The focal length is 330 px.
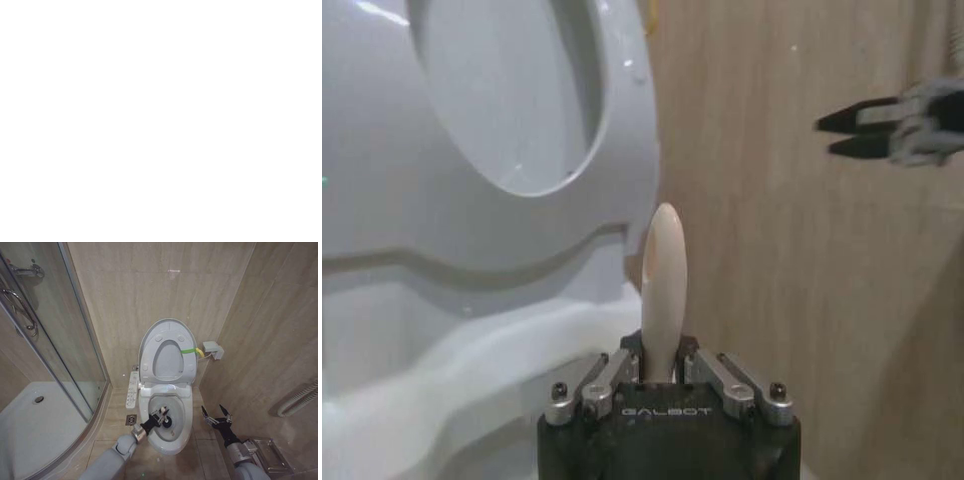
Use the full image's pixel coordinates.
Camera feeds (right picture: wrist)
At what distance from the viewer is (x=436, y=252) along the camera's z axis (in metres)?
0.293

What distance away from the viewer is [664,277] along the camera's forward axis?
16.9 cm

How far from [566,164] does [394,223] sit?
0.643 feet

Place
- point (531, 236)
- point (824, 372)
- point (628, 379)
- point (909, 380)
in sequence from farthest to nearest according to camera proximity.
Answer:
point (824, 372), point (909, 380), point (531, 236), point (628, 379)

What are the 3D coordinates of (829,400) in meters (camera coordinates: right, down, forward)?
(0.361, 0.234, 0.641)

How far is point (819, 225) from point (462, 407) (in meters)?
0.615

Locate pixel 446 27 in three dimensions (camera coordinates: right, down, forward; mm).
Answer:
(-206, -167, 332)

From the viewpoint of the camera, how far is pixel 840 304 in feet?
2.016

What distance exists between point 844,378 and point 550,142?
61.6 centimetres

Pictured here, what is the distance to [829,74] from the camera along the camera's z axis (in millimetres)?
598

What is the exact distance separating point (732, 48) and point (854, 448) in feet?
2.154

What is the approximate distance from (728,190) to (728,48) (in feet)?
0.755

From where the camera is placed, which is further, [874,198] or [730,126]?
[730,126]

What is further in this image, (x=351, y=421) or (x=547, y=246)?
(x=547, y=246)

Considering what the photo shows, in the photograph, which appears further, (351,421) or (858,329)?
(858,329)

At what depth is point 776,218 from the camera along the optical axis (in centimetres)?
67.1

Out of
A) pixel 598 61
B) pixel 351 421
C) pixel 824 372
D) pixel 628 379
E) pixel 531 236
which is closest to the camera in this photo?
pixel 628 379

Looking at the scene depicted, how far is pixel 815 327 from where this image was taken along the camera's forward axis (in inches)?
25.34

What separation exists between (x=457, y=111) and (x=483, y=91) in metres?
0.034

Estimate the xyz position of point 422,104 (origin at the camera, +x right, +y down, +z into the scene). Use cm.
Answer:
(-17.6, -8.2, 25.2)

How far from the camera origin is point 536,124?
0.403 meters

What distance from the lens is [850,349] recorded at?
61.0 cm

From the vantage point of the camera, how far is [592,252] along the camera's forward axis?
439 millimetres
